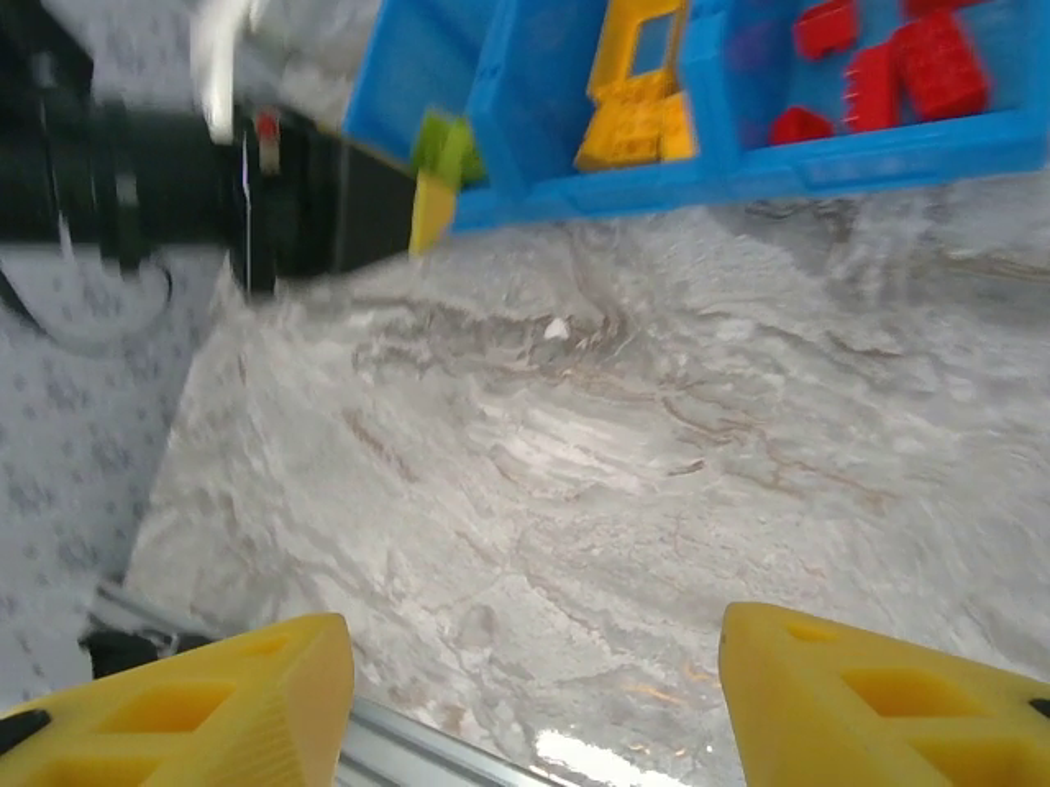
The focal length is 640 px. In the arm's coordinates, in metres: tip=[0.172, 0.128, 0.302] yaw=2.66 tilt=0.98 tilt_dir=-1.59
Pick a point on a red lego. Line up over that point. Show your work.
Red lego: pixel (942, 72)
Spot straight below the gripper: (860, 645)
Offset right in the picture ≈ 0.104 m
Offset up in the picture ≈ 0.290 m
Picture right, in the arm's axes = (cos(yaw), sin(yaw)) = (cos(2.66), sin(2.66)) = (-0.886, 0.463)
Picture up, in the arm's axes = (-sin(yaw), cos(yaw)) = (-0.463, -0.886)
Move = offset right × picture right + offset up × picture up = 0.104 × (-0.886, 0.463) + 0.290 × (-0.463, -0.886) = (-0.226, -0.209) m
Goal = tip + move = (0.172, 0.128) + (-0.226, -0.209) = (-0.054, -0.081) m
Length of the move = √((-0.226)² + (-0.209)²) = 0.308 m
Lined up before moving (within 0.02 m)? 0.308 ≥ 0.02, so no
